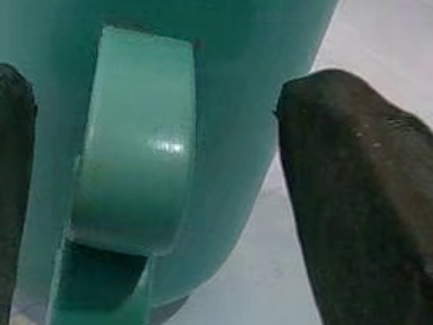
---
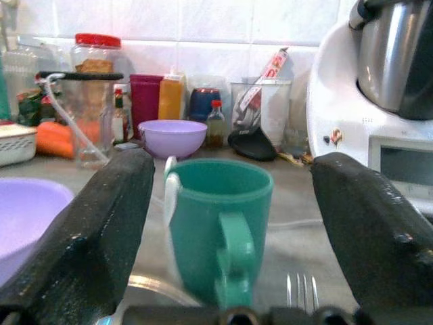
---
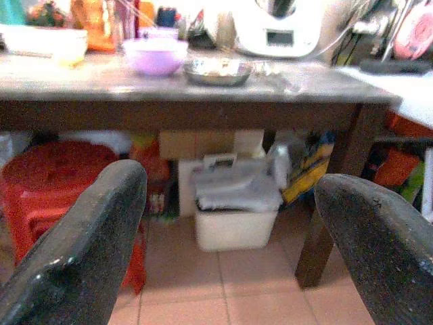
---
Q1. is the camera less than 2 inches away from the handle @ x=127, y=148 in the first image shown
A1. No

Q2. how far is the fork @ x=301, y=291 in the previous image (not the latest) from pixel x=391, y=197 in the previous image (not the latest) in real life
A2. The distance is about 7.1 inches.

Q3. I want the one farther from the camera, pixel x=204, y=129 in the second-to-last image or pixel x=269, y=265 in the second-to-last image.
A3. Pixel x=204, y=129 in the second-to-last image, I'd say.

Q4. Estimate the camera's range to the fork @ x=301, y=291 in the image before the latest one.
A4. Roughly 8.6 inches from the viewpoint.

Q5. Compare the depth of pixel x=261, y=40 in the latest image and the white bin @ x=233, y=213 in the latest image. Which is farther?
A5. I'd go with the white bin @ x=233, y=213 in the latest image.

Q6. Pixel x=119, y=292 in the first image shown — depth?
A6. Roughly 3.7 inches from the viewpoint.

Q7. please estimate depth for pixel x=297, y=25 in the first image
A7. It's roughly 4.7 inches from the lens.

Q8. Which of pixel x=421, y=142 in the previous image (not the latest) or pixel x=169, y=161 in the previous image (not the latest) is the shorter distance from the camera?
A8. Going with pixel x=169, y=161 in the previous image (not the latest).

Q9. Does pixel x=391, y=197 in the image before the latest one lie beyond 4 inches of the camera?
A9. No

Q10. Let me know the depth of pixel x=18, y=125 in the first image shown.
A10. Its depth is about 3.5 inches.

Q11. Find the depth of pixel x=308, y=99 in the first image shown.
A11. Approximately 3.9 inches.

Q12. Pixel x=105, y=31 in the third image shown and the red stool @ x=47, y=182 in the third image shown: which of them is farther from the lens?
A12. Pixel x=105, y=31 in the third image shown, by depth.

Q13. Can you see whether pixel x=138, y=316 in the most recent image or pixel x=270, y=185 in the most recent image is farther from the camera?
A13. Pixel x=270, y=185 in the most recent image is farther.

